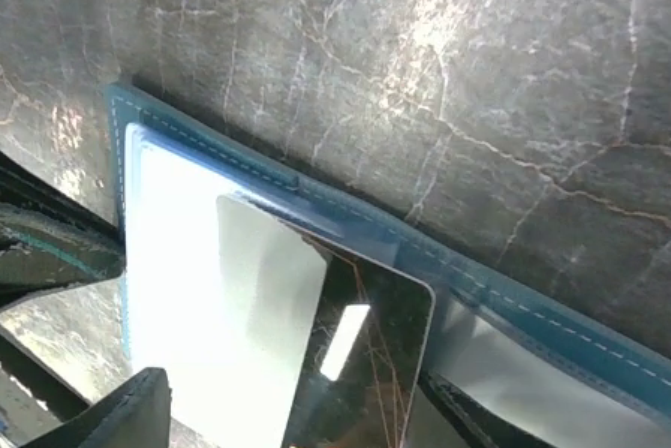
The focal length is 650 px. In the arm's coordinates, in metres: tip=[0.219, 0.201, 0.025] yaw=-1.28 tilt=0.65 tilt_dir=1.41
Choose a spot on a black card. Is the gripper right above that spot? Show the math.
Black card: pixel (364, 351)
Where the gripper would land: (310, 358)
Offset right in the picture ≈ 0.014 m
Offset up in the picture ≈ 0.009 m
Picture right, in the arm's axes = (cos(yaw), sin(yaw)) = (cos(-1.28), sin(-1.28)) = (0.287, -0.958)
Picture up, in the arm's axes = (-sin(yaw), cos(yaw)) = (0.958, 0.287)
Move = offset right * picture right + offset up * picture up = 0.014 * (0.287, -0.958) + 0.009 * (0.958, 0.287) = (0.013, -0.011) m
Target = tip + move = (0.219, 0.201) + (0.013, -0.011) = (0.232, 0.190) m
Length of the move = sqrt(0.013^2 + (-0.011)^2) = 0.017 m
Lined up (within 0.02 m)? 0.017 < 0.02, so yes
